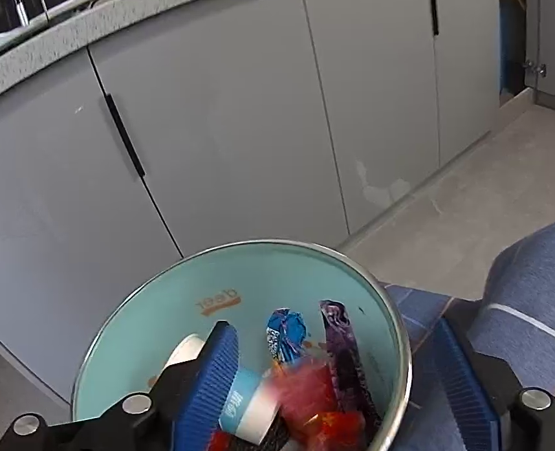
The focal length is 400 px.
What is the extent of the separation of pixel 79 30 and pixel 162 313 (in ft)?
1.36

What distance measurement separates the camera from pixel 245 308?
13.70 inches

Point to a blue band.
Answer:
[241, 402]

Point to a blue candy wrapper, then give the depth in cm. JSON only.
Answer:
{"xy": [286, 331], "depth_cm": 32.3}

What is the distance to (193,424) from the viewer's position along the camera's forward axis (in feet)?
0.26

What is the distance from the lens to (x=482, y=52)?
1.06m

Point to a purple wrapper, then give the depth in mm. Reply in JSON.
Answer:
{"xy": [347, 351], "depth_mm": 288}

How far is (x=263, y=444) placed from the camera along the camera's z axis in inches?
11.70

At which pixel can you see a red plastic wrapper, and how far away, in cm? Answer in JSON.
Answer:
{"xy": [304, 393], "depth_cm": 30.1}

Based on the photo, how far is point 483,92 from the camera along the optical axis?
45.74 inches

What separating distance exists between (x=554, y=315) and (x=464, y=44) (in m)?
1.08

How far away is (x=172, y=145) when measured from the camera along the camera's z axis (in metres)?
0.65

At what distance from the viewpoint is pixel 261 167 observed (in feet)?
2.57

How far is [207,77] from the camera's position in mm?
632

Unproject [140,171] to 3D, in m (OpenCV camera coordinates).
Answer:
(-0.229, -0.088, 0.635)

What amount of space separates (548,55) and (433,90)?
859 mm

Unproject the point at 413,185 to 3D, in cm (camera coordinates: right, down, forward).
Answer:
(39.8, -11.9, 112.9)

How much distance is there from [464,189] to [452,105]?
28.2 cm

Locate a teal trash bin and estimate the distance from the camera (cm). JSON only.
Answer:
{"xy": [156, 318], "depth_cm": 31.3}

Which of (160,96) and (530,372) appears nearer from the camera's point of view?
(530,372)

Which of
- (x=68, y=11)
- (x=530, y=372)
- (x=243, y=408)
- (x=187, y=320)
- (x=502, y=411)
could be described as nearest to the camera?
(x=502, y=411)

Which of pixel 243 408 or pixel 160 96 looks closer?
pixel 243 408
